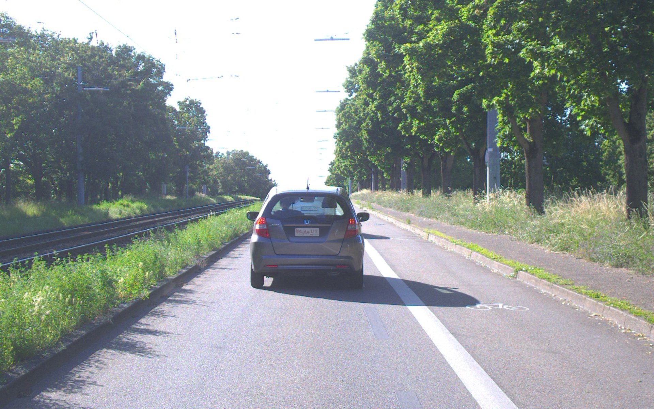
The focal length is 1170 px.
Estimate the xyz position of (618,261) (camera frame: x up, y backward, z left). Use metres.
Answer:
(-1.02, -19.71, -4.96)

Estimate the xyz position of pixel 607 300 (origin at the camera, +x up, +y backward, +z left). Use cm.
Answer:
(-123, -1449, -351)

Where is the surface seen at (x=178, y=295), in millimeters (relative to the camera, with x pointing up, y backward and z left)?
(-1281, -15840, 1982)

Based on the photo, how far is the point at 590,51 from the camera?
72.4ft

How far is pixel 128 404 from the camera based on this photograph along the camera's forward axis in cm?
820

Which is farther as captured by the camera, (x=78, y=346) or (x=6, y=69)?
(x=6, y=69)

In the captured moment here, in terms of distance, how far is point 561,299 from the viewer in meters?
16.2

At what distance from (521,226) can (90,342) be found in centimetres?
2404

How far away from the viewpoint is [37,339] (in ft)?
30.8

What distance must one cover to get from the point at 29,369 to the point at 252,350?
2.54m

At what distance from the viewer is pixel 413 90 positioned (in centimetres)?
5930

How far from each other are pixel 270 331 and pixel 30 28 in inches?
2021

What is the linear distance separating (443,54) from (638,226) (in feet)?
29.4

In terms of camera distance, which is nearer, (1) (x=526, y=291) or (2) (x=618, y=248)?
(1) (x=526, y=291)

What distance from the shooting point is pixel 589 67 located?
74.5 feet

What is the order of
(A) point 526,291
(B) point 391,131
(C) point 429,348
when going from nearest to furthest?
(C) point 429,348 → (A) point 526,291 → (B) point 391,131

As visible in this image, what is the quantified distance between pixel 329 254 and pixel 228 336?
4339mm

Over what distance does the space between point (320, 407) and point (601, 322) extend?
626 centimetres

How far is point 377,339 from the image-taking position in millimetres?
11677

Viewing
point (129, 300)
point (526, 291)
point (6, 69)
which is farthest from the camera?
point (6, 69)

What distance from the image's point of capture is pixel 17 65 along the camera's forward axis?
2490 inches

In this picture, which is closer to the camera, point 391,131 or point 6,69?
point 6,69

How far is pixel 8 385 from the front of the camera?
8105mm
